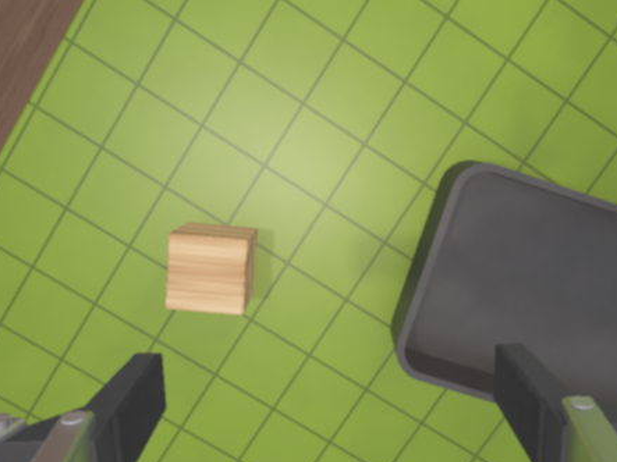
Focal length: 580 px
- Can you measure the tray near [588, 298] to the block near [211, 267]? [cm]
- approx. 26.4 centimetres
- what is distance of the point at [376, 174] to the camera
[cm]
- approx. 39.5 centimetres
- need distance the point at [376, 174] to the point at [518, 28]
[cm]
- approx. 13.5 centimetres
- how far away is the block near [211, 267] from the camera in this shot
[cm]
- approx. 36.2 centimetres
- How much distance separates the camera from the point at [518, 28]? [cm]
- approx. 37.5 centimetres
